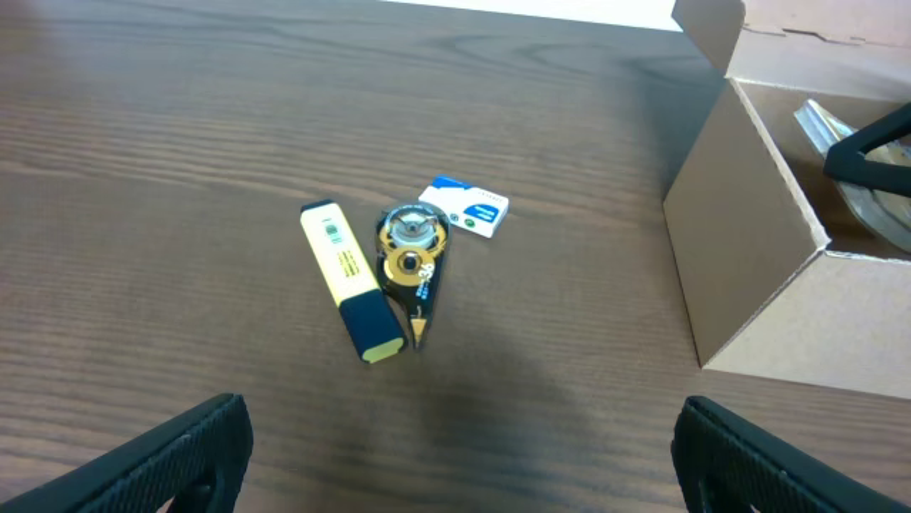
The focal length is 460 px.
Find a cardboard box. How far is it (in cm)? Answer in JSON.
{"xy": [794, 282], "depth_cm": 19.1}
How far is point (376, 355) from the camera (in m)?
0.234
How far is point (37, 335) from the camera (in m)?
0.234
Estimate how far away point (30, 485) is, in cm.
19.0
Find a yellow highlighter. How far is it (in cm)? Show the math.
Location: (365, 311)
Edges: (330, 288), (370, 270)
Apparent span = √((370 - 330)² + (288 - 270)²) = 44 px
True span ≈ 2.4 cm
Distance = focal length × true span / apparent span = 460 × 2.4 / 44 = 25.1 cm
